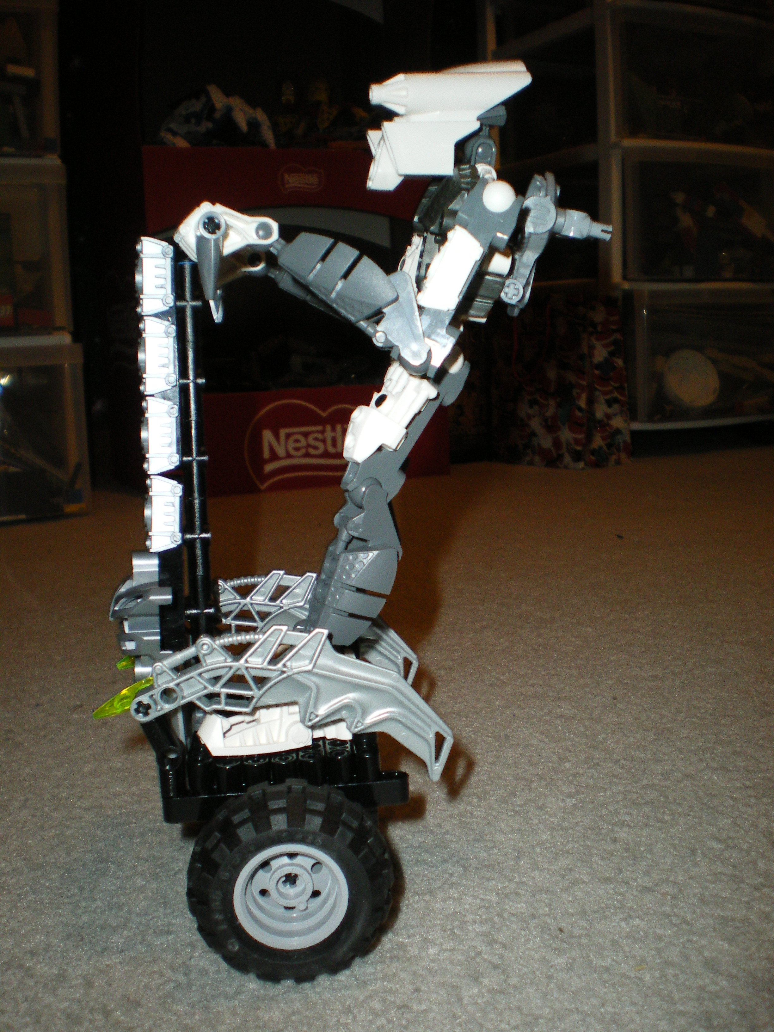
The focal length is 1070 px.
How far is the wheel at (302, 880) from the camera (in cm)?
29.7
